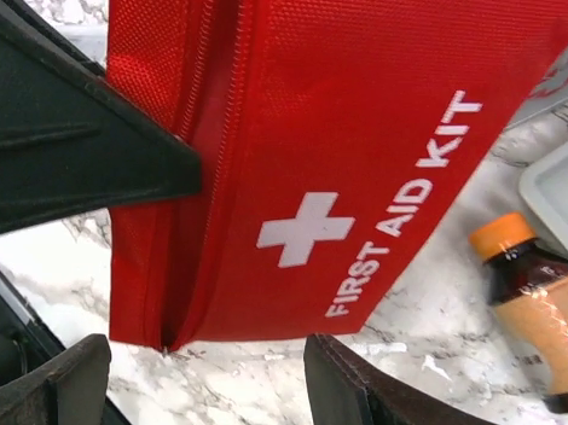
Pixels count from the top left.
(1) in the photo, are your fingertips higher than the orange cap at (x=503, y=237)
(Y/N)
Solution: N
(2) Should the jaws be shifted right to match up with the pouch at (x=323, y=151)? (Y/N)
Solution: Y
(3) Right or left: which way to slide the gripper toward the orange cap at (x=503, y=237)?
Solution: right
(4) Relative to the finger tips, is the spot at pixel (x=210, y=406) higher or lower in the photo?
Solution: lower
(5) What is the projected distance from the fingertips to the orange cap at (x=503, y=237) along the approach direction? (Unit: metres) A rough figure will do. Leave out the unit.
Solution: 0.09
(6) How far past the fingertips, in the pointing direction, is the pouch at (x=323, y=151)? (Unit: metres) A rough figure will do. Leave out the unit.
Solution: 0.04
